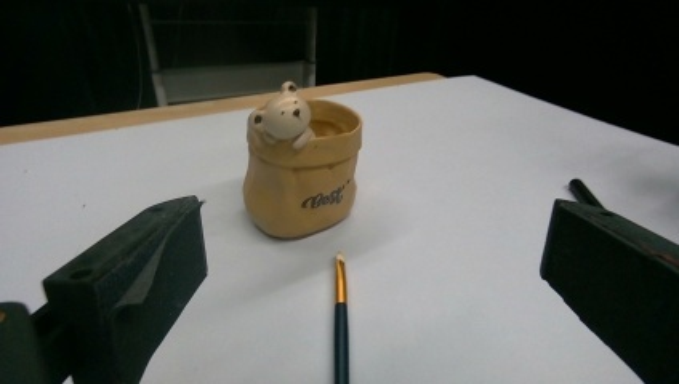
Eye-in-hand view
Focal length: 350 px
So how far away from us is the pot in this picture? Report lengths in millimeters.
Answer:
About 220 mm.
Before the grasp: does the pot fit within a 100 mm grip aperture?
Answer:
Yes.
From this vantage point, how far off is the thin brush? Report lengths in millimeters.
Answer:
About 191 mm.
